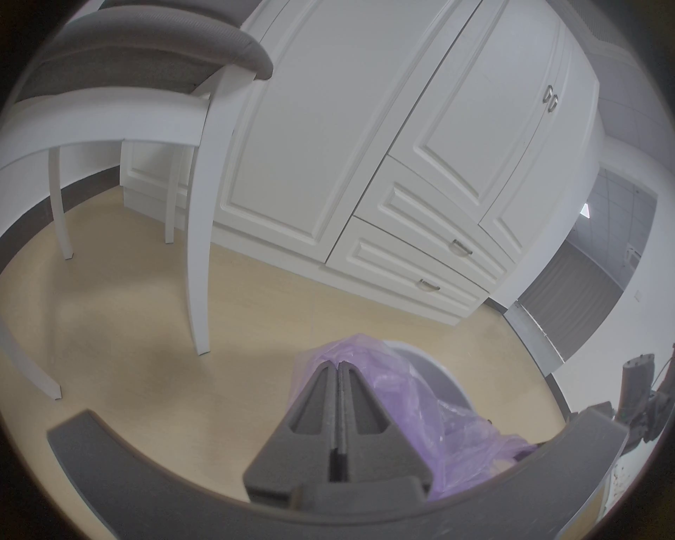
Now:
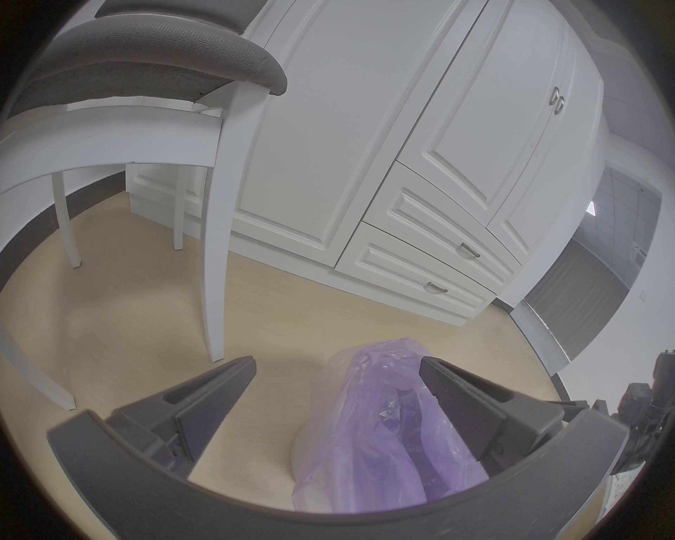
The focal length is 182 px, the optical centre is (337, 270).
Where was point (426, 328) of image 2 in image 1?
[419, 326]
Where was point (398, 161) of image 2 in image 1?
[389, 155]
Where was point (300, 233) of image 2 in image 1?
[291, 228]
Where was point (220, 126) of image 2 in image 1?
[207, 107]
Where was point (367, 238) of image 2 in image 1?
[358, 233]
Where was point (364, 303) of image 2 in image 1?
[355, 300]
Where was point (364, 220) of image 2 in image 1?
[355, 215]
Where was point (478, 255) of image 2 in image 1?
[470, 252]
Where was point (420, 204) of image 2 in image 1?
[411, 199]
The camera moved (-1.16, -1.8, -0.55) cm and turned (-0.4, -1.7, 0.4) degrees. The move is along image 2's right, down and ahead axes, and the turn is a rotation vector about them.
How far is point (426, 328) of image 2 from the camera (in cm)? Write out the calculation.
Same point in image 1: (419, 326)
Lens distortion: too large to triangulate
Estimated depth: about 70.4 cm
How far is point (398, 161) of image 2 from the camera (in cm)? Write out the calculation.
Same point in image 1: (389, 155)
Lens distortion: too large to triangulate
Estimated depth: about 40.1 cm
